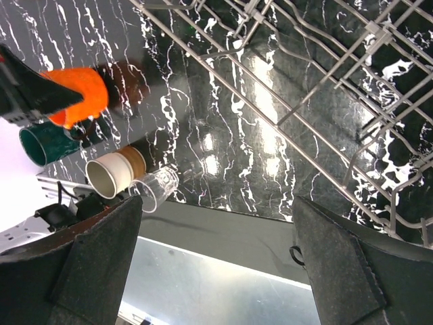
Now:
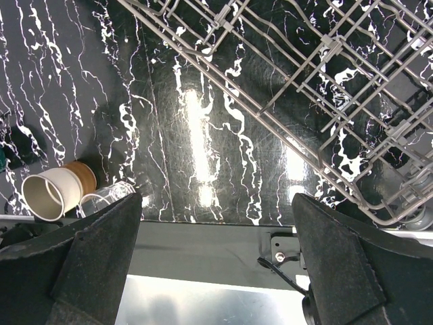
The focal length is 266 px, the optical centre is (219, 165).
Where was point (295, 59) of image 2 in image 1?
[334, 51]
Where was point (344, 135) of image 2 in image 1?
[391, 139]
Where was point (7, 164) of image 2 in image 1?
[81, 144]
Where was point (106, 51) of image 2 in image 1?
[146, 46]
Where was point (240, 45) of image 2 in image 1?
[272, 36]
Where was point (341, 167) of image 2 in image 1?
[385, 174]
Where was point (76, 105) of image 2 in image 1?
[126, 96]
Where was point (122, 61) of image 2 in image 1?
[161, 55]
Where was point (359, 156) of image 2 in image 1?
[409, 163]
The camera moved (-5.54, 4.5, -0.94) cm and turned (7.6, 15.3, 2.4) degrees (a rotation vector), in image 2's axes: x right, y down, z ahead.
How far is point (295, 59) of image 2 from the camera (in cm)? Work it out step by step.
Match in image 1: (334, 51)
Lens distortion: small
Without the rotation = (334, 51) rotated by (-7.6, -15.3, -2.4) degrees = (250, 94)
Shift in x = 250 - 295 = -45 px
Pixels from centre = 250 - 219 = 31 px
Depth = (focal length × move right - pixels from centre × move ahead) / shift = (266 × (-5.54) - 31 × (-0.94)) / (-45) = (-1473.64 - (-29.14)) / (-45) = -1444.5 / (-45) = 32.1 cm
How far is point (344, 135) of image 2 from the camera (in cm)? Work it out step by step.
Match in image 1: (391, 139)
Lens distortion: small
Without the rotation = (391, 139) rotated by (-7.6, -15.3, -2.4) degrees = (302, 171)
Shift in x = 302 - 344 = -42 px
Pixels from centre = 302 - 219 = 83 px
Depth = (focal length × move right - pixels from centre × move ahead) / shift = (266 × (-5.54) - 83 × (-0.94)) / (-42) = (-1473.64 - (-78.02)) / (-42) = -1395.62 / (-42) = 33.2 cm
